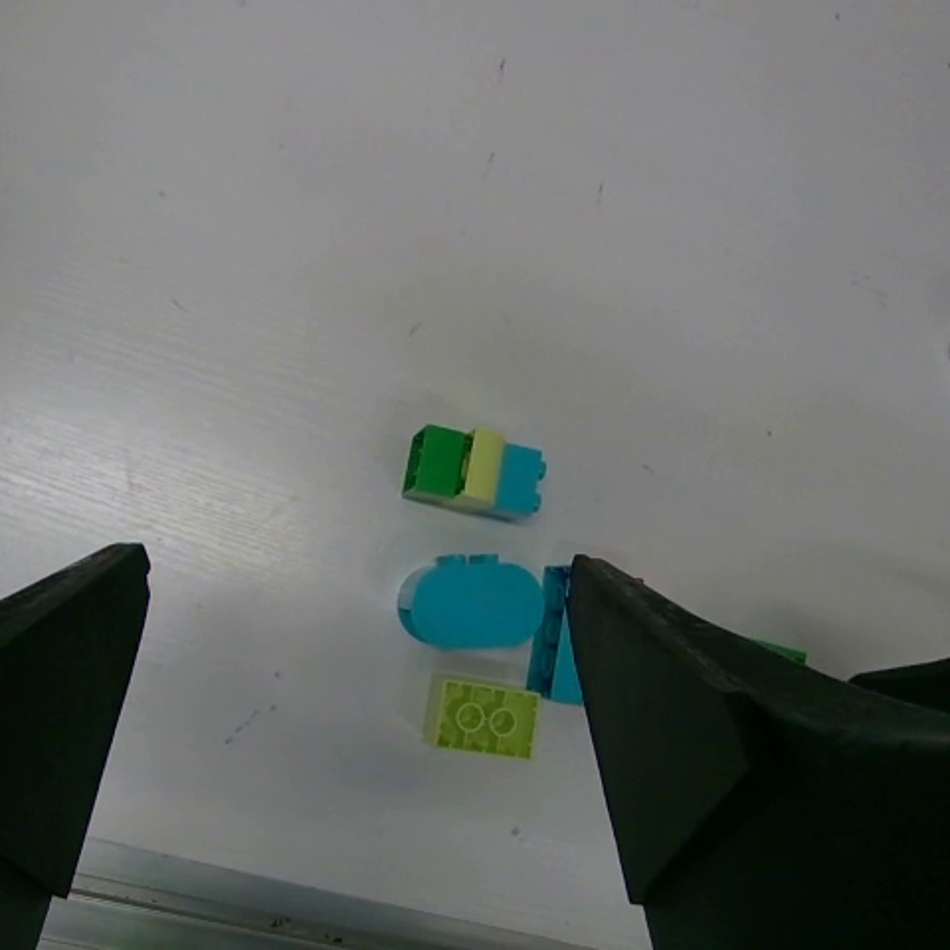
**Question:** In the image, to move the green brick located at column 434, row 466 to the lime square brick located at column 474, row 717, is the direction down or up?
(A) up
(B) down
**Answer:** B

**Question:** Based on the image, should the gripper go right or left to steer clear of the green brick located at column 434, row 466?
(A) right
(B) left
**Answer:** B

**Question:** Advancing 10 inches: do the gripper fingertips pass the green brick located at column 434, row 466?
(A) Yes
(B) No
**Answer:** A

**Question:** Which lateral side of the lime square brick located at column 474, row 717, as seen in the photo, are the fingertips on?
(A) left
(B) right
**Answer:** A

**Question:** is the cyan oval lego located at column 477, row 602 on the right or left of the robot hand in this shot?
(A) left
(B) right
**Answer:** B

